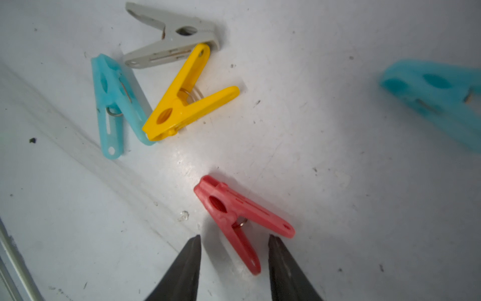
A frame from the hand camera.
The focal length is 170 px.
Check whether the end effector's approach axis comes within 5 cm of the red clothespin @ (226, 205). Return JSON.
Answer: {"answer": true}
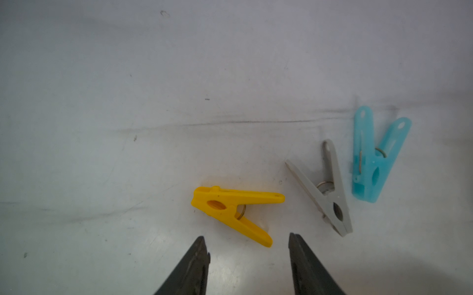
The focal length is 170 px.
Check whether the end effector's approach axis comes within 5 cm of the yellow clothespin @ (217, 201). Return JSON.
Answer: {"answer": true}
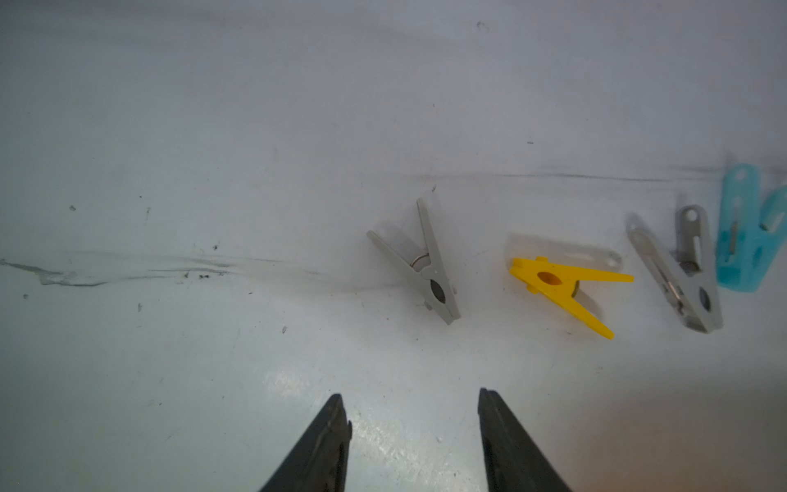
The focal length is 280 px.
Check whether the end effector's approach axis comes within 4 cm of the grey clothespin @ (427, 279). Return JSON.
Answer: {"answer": true}
